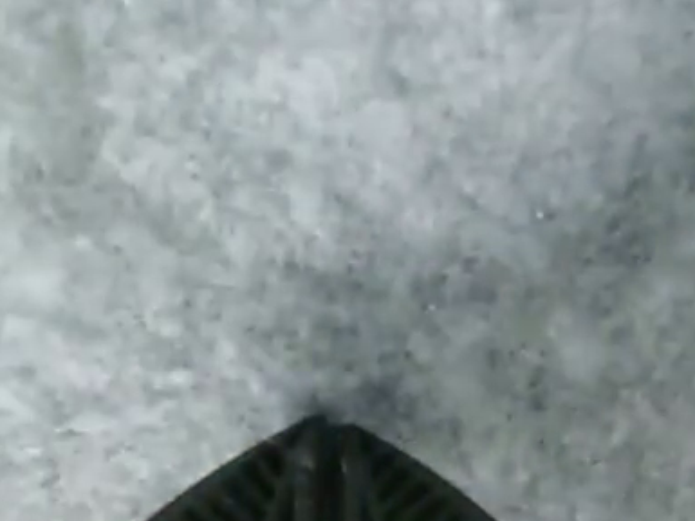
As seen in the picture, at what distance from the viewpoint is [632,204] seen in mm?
109

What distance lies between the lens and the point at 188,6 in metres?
0.11

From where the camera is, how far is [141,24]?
107 millimetres

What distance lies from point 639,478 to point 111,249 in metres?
0.08

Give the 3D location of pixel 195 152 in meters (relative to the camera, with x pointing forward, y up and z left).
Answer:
(0.110, 0.014, 0.020)

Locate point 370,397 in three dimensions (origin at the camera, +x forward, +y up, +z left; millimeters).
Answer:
(116, -20, -3)

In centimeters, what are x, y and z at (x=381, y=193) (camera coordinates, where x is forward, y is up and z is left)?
(11.0, 0.9, -0.5)

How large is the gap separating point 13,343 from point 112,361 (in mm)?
14

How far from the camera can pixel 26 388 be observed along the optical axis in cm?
11.6

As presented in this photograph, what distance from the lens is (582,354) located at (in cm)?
11.4

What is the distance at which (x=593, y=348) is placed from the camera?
4.47 inches

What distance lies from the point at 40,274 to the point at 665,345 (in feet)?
0.29

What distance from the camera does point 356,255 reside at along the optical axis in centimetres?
11.2

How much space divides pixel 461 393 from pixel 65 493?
60 mm

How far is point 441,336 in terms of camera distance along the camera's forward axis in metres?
0.11

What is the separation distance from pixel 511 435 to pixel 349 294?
32 millimetres

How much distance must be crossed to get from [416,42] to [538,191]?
0.084 ft

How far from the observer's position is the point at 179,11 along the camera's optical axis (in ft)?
0.35
